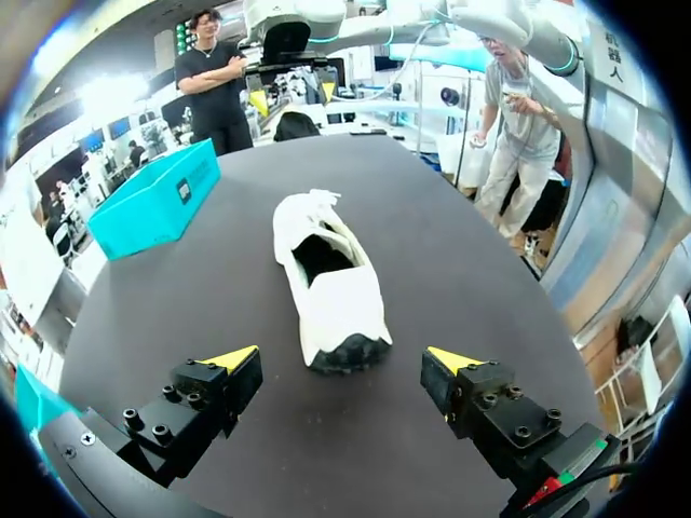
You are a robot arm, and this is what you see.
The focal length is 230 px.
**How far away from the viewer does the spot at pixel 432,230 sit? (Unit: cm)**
about 37.3 centimetres

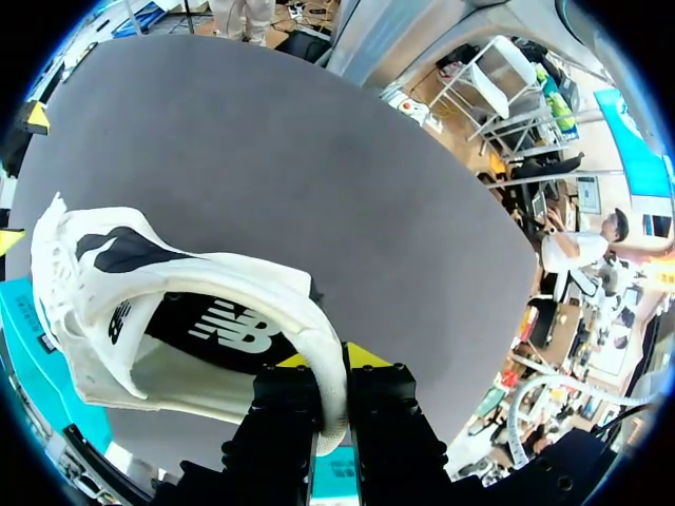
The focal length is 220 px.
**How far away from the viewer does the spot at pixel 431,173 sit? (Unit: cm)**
about 35.5 centimetres

